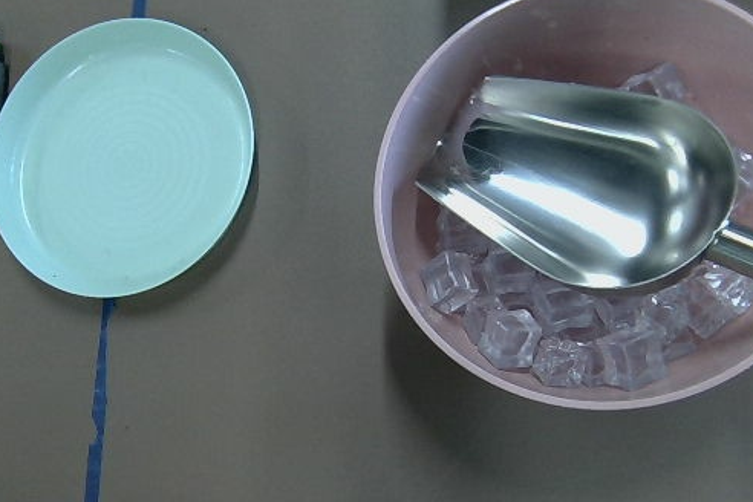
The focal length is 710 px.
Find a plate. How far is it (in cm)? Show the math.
Location: (124, 140)
Edge pixels: (120, 20), (120, 294)
Size in pixels = 294 − 20 = 274 px
Physical size ≈ 18.8 cm
Distance from the camera = focal length × physical size / size in pixels = 710 × 18.8 / 274 = 48.7 cm
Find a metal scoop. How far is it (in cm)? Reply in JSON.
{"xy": [603, 187], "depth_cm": 33.5}
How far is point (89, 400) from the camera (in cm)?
46.1
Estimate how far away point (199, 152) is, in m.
0.463
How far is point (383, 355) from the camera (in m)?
0.425
